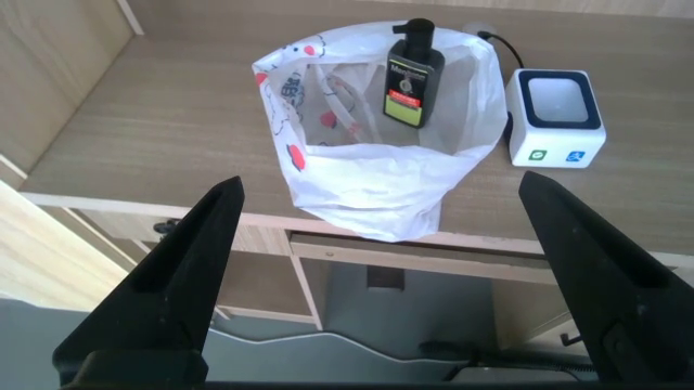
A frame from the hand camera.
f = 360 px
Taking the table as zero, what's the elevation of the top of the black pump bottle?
The top of the black pump bottle is 13.0 cm above the table.

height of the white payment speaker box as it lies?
The white payment speaker box stands 6.6 cm high.

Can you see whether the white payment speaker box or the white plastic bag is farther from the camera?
Of the white payment speaker box and the white plastic bag, the more remote from the camera is the white payment speaker box.

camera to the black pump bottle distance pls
The camera's distance to the black pump bottle comes out to 40.1 cm.

